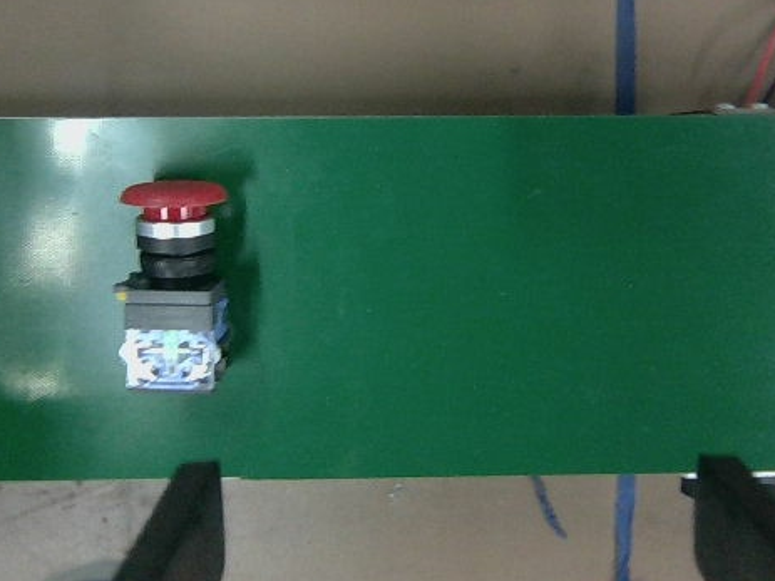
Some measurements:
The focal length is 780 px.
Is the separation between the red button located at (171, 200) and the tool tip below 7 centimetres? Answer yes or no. no
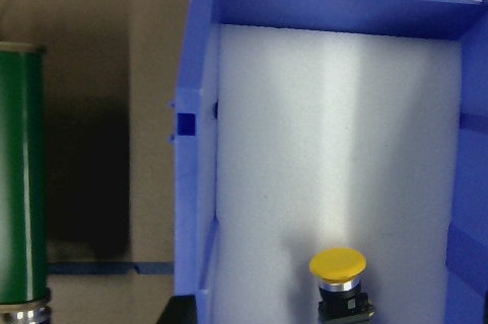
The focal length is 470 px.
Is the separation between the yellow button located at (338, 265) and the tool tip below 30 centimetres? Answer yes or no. yes
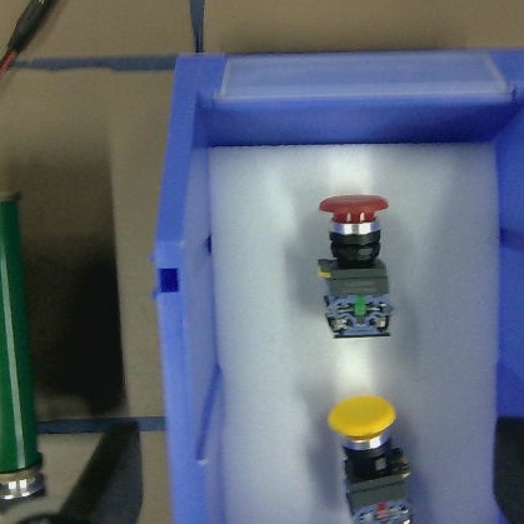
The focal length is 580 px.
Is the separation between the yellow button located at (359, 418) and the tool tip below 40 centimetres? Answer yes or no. yes
